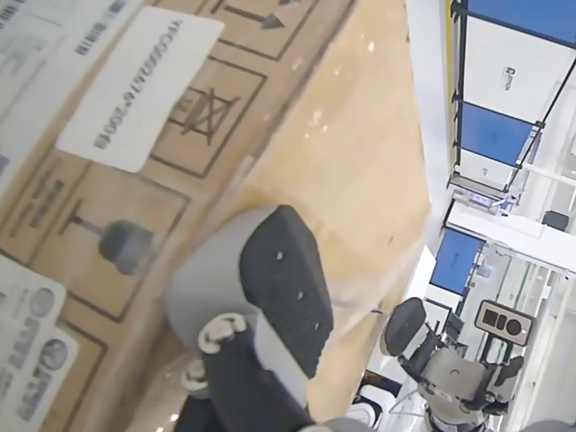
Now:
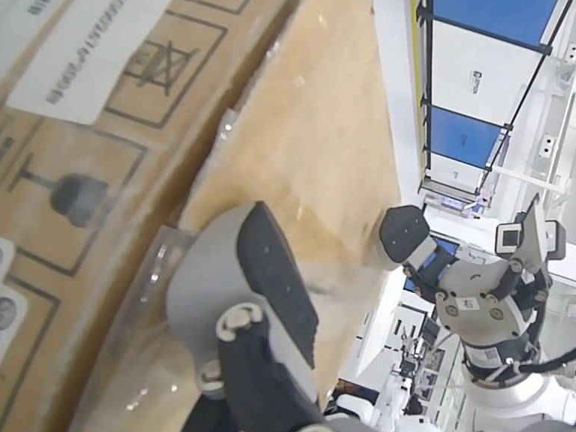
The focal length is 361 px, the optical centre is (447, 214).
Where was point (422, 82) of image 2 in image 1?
[454, 78]
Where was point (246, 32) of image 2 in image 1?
[285, 80]
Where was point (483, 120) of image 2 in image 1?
[515, 117]
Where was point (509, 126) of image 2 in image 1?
[541, 124]
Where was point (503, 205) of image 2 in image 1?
[532, 203]
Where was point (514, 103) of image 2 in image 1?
[547, 100]
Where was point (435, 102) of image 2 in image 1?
[467, 98]
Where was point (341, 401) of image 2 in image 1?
[365, 391]
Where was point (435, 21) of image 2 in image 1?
[470, 17]
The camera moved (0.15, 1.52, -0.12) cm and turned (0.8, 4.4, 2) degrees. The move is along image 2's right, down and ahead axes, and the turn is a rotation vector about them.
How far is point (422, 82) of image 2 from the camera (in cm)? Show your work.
Match in image 1: (454, 78)
Lens distortion: small
Corrected for the turn = (454, 78) rotated by (-0.8, -4.4, -2) degrees = (422, 84)
Disparity in y = 84 - 82 = 2 px, too small to triangulate
Depth ≈ 384.4 cm
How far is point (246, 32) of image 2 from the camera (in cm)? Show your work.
Match in image 1: (285, 80)
Lens distortion: too large to triangulate
Depth ≈ 9.3 cm
